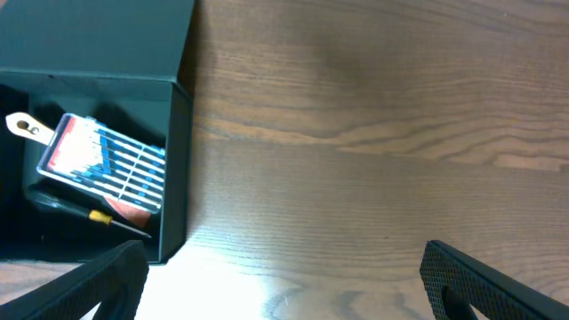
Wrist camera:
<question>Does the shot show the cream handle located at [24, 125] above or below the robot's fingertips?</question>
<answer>The cream handle located at [24, 125] appears above the robot's fingertips in the shot.</answer>
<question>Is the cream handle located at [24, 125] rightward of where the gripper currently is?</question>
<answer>No</answer>
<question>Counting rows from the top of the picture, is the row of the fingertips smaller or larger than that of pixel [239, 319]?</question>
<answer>The row number is smaller for the fingertips.</answer>
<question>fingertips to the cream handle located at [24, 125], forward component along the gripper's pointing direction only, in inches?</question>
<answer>Around 9.3 in to go.</answer>
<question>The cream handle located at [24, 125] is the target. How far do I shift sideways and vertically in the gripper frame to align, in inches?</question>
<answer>Go 11.5 in left and 1.2 in down.</answer>
